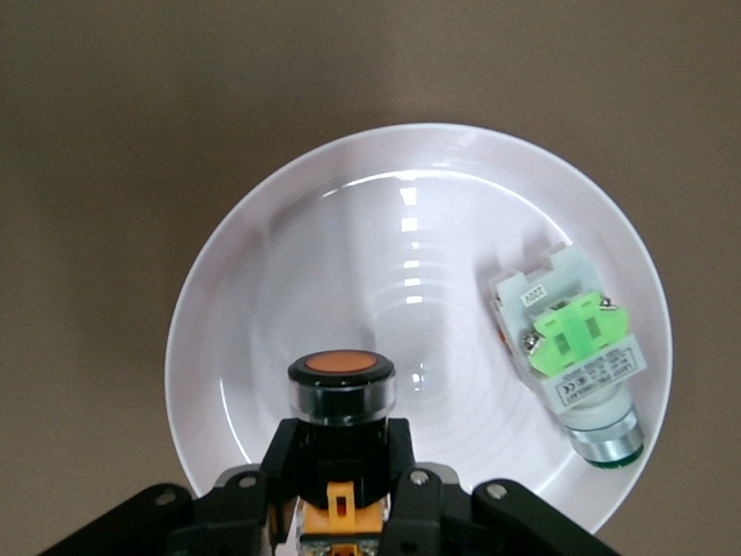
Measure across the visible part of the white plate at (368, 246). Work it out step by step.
Real size ≈ 17.8 cm
Opposite edges: (180, 295), (669, 341)
Size in pixels = √((669 - 180)² + (341 - 295)²) = 491 px
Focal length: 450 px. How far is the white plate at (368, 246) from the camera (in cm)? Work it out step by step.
Depth = focal length · real size / size in pixels = 450 · 17.8 / 491 = 16.3 cm
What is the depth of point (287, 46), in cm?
15.5
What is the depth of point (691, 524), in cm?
20.3
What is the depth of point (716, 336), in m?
0.188
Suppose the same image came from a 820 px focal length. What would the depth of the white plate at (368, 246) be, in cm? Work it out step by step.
Depth = focal length · real size / size in pixels = 820 · 17.8 / 491 = 29.7 cm
